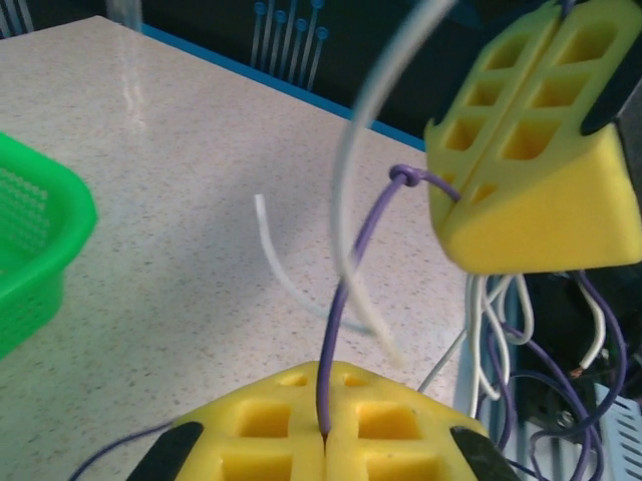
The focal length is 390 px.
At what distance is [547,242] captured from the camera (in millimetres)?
84

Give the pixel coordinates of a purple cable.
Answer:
(367,228)

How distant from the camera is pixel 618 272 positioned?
0.955 ft

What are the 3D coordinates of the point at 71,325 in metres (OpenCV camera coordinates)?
(-0.188, 0.064, 0.291)

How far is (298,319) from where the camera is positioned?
1.120ft

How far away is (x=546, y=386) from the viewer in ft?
1.134

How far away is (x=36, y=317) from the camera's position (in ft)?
0.850

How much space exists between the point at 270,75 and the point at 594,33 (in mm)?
657

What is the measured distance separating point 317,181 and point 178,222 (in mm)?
178

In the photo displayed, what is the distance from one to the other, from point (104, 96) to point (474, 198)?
1.813ft

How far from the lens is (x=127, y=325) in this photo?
301 millimetres

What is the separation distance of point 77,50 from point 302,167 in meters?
0.390

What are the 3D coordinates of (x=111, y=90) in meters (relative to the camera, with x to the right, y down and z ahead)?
(-0.280, -0.200, 0.517)

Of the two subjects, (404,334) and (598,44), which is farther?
(404,334)

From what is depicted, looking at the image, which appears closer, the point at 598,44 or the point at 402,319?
the point at 598,44

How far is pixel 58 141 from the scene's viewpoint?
42.5 centimetres

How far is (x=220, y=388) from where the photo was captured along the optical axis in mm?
285

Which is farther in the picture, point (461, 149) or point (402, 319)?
point (402, 319)
